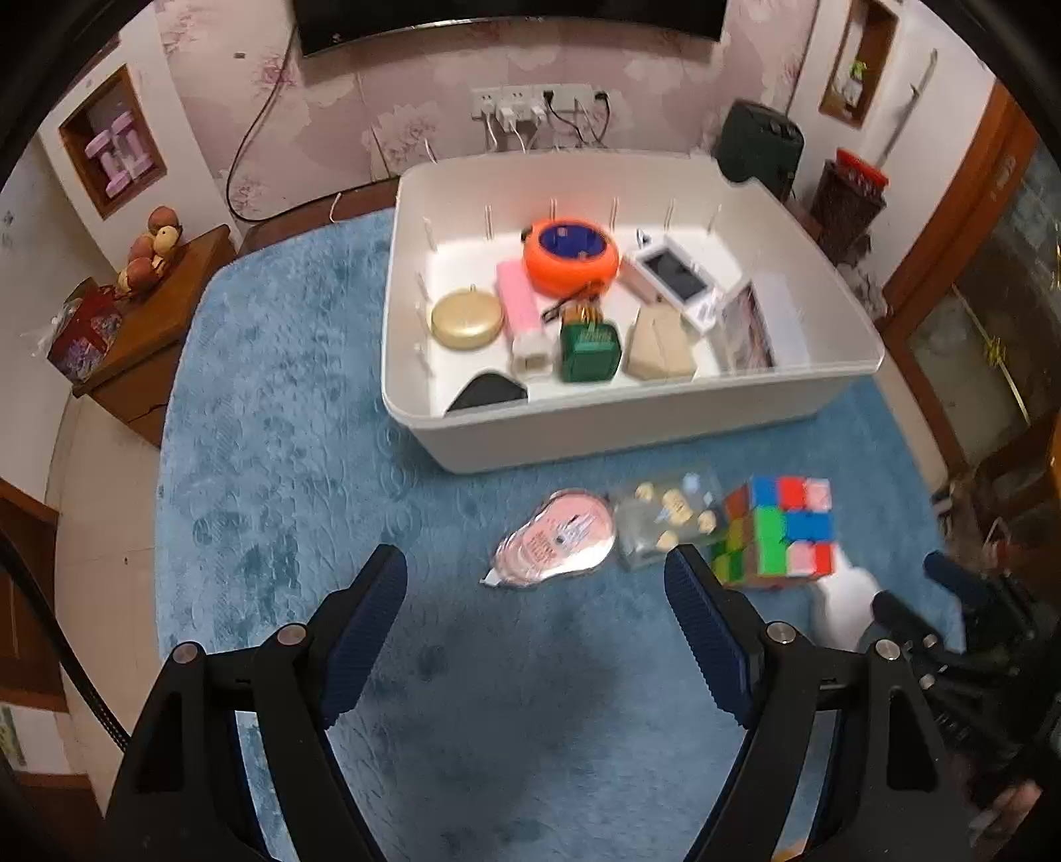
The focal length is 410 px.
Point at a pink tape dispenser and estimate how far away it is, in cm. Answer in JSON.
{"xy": [554, 548], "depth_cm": 21.2}
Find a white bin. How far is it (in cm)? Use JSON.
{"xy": [597, 431], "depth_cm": 21.2}
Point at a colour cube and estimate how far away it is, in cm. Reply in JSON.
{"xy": [776, 534], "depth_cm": 17.8}
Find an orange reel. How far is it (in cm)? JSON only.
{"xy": [571, 255], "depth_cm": 28.4}
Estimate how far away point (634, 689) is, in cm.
19.3
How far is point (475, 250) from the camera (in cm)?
33.5
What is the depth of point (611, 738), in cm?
18.0
